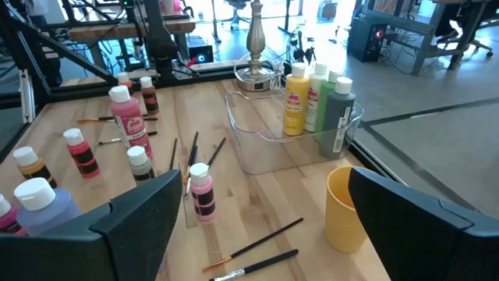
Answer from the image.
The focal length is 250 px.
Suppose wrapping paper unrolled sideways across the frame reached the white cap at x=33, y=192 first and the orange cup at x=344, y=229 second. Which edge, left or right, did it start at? left
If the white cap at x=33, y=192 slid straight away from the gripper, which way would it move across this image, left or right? left
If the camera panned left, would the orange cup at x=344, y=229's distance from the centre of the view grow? yes
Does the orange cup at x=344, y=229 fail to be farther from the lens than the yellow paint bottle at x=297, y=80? yes
